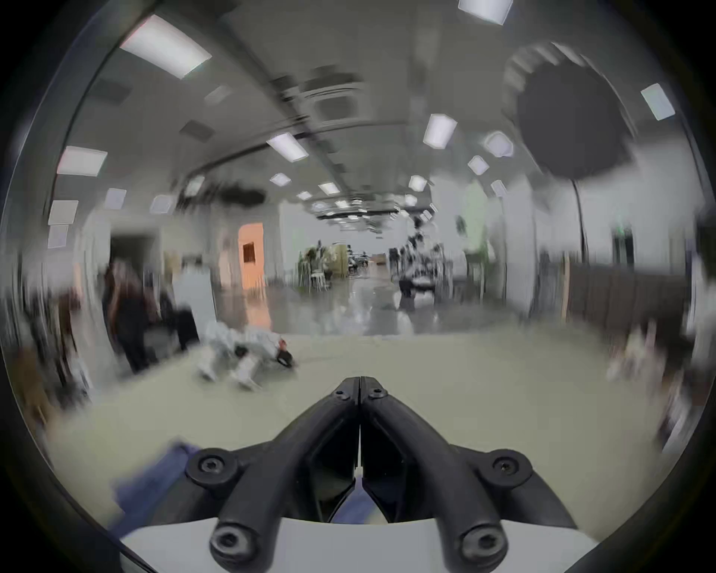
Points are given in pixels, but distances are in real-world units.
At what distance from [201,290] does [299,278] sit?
3656 millimetres

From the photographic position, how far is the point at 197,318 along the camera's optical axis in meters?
1.940

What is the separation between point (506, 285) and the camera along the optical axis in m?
2.961

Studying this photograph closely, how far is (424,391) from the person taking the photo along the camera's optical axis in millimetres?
527

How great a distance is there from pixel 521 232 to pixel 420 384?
9.757 ft

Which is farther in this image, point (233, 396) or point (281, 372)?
point (281, 372)

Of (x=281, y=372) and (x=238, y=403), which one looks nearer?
(x=238, y=403)

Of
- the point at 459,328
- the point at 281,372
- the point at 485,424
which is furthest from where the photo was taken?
the point at 459,328

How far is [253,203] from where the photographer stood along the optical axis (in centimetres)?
525.5

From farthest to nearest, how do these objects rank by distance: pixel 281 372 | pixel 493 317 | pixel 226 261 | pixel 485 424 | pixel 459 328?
1. pixel 226 261
2. pixel 493 317
3. pixel 459 328
4. pixel 281 372
5. pixel 485 424

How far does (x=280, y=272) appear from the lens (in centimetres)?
560.6

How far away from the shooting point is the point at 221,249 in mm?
5351

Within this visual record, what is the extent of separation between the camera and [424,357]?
72.9 centimetres

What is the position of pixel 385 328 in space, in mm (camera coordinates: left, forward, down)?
(-326, 2481, 490)

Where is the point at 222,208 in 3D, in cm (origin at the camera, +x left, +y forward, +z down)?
(406.4, 518.5, -233.7)

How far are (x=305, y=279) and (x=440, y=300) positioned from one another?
140.04 inches

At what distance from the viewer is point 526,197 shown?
6.799ft

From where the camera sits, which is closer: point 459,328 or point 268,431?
point 268,431

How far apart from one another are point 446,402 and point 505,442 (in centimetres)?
19.8

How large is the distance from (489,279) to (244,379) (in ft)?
13.987

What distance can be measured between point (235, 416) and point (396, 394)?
1.375 feet

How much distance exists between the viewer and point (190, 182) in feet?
13.987

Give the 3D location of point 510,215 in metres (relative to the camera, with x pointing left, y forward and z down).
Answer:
(-2.381, 2.630, -1.127)
